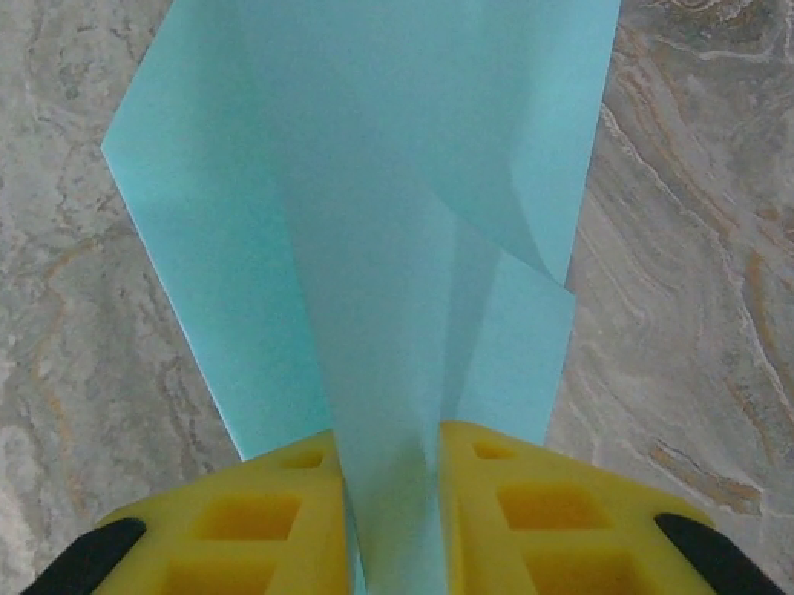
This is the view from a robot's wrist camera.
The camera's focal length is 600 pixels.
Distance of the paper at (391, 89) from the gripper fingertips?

Approximately 0.073 metres.

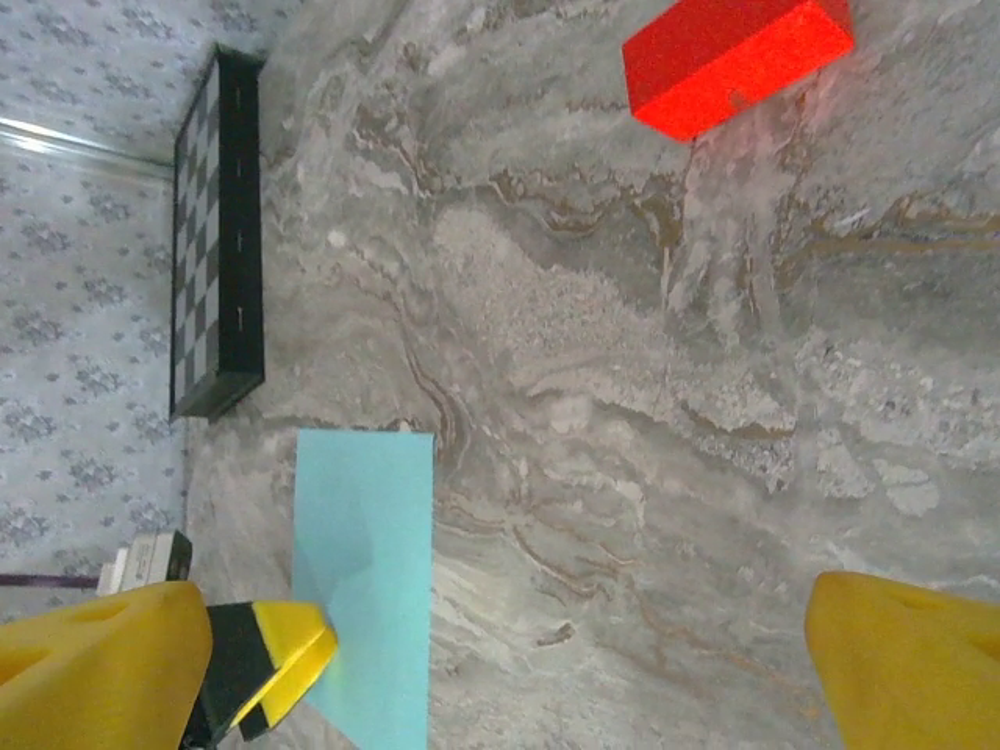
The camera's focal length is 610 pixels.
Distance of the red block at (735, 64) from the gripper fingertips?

Approximately 0.168 metres.

